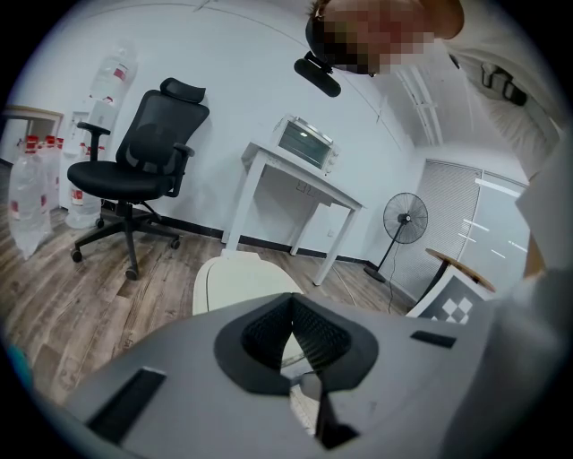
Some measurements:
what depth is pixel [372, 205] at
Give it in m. 1.856 m
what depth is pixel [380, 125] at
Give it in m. 1.395 m
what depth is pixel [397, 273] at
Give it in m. 1.946 m
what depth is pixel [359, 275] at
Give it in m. 1.699 m
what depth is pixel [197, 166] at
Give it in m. 0.882 m
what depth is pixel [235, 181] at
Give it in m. 1.044 m
